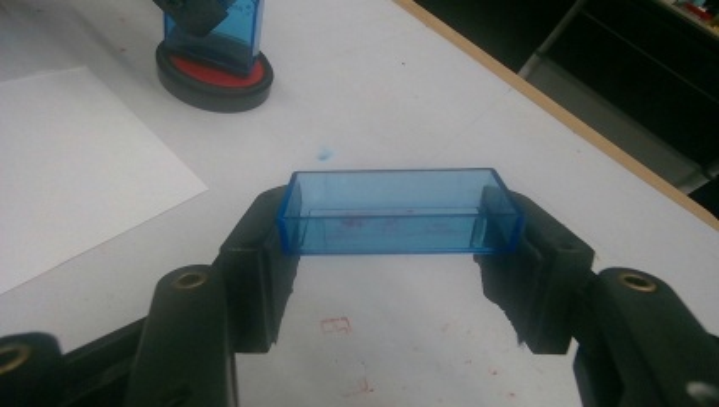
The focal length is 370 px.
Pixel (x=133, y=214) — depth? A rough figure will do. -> approx. 161 millimetres
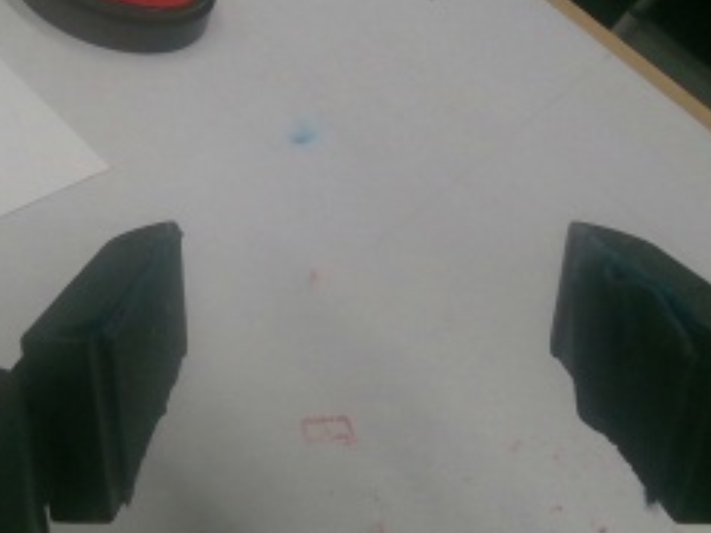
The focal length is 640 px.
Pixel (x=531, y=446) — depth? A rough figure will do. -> approx. 180 millimetres
